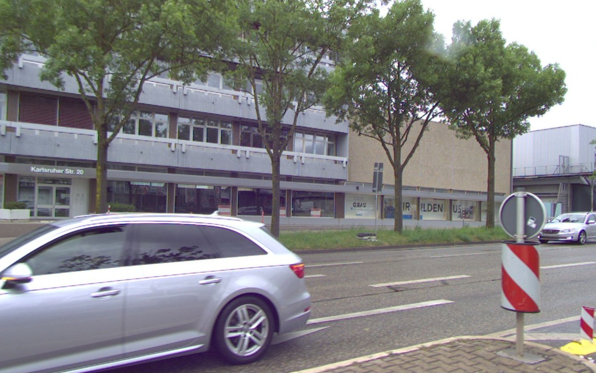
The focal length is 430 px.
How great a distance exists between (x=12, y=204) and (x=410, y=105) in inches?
830

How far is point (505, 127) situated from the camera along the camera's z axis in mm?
26278

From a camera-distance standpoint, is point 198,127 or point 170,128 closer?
point 170,128

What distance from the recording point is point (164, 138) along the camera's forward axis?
28.1 metres

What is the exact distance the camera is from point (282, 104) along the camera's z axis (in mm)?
18369

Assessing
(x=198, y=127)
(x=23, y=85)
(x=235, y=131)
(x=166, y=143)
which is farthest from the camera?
(x=198, y=127)

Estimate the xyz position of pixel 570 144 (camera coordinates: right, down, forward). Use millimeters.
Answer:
(32987, -4896, 55623)

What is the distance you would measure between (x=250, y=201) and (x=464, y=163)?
2399 centimetres

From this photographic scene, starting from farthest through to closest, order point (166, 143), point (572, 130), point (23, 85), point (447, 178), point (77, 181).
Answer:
point (572, 130) > point (447, 178) > point (166, 143) > point (77, 181) > point (23, 85)

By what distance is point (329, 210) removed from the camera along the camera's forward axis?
125 feet

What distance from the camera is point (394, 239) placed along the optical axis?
19109 millimetres

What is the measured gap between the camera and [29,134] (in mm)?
23607

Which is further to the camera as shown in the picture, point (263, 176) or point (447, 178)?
point (447, 178)

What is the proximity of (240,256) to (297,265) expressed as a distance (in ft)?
2.70

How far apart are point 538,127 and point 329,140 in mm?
35280

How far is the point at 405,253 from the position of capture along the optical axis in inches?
593

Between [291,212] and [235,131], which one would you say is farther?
[291,212]

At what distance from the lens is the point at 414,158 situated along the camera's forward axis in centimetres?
4367

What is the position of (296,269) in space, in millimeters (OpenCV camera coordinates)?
(-23, 842, 4483)

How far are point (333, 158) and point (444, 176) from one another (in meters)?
14.6

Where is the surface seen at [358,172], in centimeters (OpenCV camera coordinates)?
(542, -116, 3948)

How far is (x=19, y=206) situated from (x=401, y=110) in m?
20.3

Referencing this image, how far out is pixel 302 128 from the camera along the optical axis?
36.3 meters
